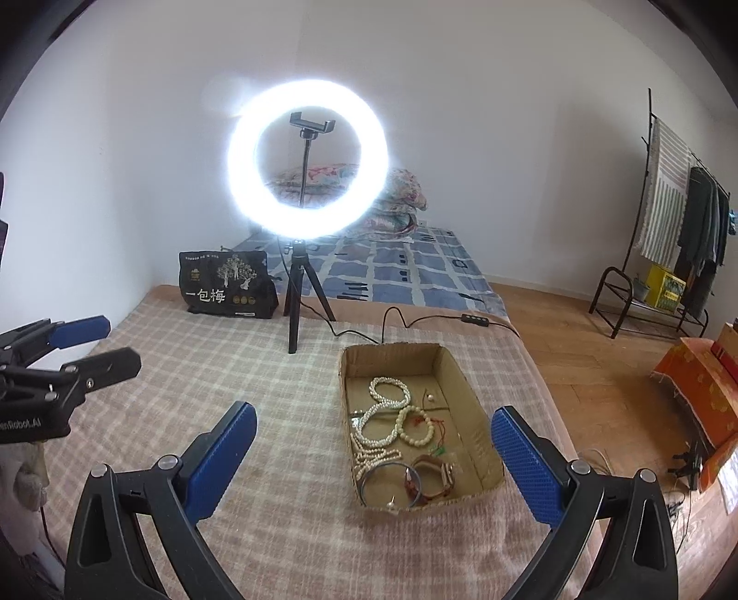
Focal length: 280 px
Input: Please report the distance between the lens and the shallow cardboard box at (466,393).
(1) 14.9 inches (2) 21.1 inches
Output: 1
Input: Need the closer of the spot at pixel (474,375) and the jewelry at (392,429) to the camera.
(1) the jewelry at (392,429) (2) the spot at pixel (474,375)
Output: 1
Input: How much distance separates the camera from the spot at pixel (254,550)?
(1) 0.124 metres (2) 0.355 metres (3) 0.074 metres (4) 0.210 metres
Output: 4
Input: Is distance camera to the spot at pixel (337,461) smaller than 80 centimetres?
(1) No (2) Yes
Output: 2
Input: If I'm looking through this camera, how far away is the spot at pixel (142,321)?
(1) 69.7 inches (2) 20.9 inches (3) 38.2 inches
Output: 2
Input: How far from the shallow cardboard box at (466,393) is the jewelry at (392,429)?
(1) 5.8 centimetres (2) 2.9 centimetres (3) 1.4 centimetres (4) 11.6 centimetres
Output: 4
